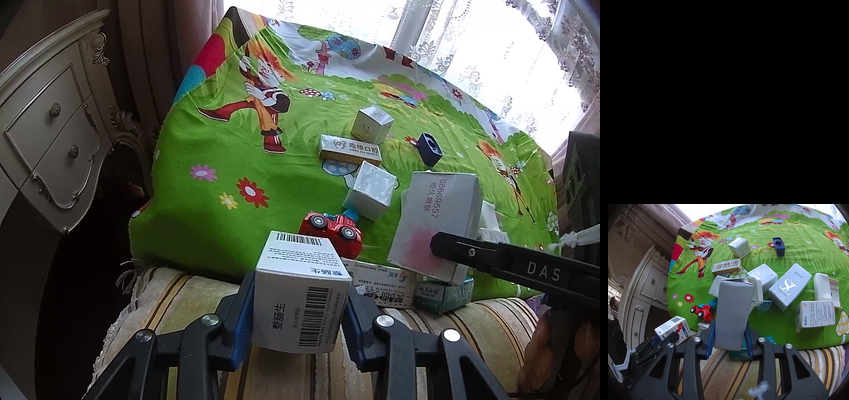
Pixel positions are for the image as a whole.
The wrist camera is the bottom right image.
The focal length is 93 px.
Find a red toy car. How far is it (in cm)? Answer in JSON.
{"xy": [702, 311], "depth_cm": 18.1}
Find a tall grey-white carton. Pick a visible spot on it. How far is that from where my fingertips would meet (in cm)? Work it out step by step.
Where the fingertips would meet: pixel (730, 323), depth ≈ 12.9 cm
Tall grey-white carton: pixel (734, 306), depth ≈ 9.6 cm
Ahead = object depth - fingertip depth = 9.6 - 12.9 = -3.3 cm
Right of the fingertips ≈ 0.4 cm
Down from the fingertips ≈ -2.7 cm
Total distance = sqrt(ahead^2 + right^2 + down^2) = sqrt((-3.3)^2 + 0.4^2 + (-2.7)^2) = 4.3 cm
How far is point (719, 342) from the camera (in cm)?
10.0
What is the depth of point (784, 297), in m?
0.12
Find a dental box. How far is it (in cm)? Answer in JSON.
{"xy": [726, 266], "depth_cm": 22.5}
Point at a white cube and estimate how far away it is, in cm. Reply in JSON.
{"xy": [739, 247], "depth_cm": 20.5}
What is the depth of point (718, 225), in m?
0.37
